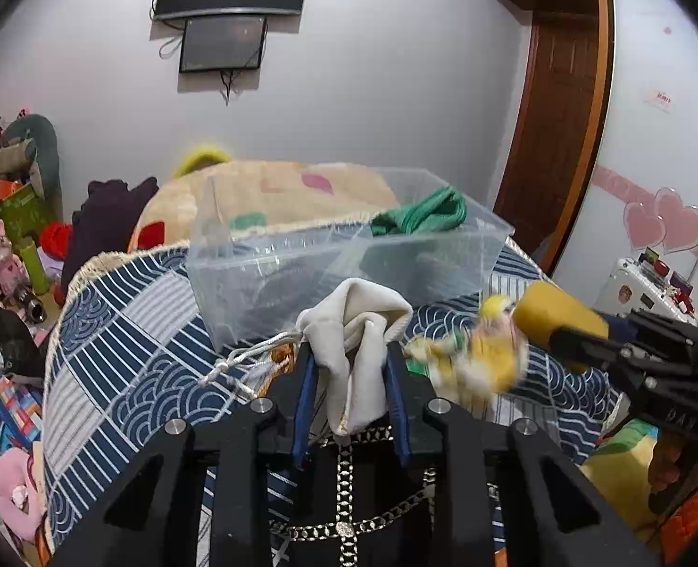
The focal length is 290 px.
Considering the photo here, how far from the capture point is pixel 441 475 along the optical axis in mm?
59

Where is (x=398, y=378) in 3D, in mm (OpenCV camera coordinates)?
(17, 33, 97)

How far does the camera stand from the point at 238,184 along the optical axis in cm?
26.8

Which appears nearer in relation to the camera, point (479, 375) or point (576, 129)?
point (479, 375)

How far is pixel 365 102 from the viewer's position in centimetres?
138.7

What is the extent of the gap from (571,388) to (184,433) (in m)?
0.264

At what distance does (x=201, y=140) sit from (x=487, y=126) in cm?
192.5

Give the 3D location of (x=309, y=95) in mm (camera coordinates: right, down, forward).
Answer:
(-209, -969, 1262)

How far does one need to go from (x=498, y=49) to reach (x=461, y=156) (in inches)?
37.57

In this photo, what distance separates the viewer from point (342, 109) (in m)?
1.373

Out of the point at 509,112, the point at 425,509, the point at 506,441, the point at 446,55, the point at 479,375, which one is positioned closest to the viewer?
the point at 506,441

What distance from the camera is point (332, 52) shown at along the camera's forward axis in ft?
3.766

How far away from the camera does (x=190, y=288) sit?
24.0 centimetres

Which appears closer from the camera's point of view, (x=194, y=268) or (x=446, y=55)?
(x=194, y=268)

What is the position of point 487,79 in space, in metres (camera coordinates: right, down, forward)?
(0.990, -1.455, 1.514)

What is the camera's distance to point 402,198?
354 millimetres

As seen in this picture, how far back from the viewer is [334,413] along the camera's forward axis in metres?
0.113

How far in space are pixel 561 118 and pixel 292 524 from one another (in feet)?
7.620

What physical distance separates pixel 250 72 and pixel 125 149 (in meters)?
0.737

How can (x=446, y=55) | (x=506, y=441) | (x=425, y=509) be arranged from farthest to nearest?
(x=446, y=55)
(x=425, y=509)
(x=506, y=441)

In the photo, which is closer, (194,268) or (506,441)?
(506,441)

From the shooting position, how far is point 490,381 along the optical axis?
0.129m

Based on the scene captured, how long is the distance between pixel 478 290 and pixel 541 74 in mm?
2316
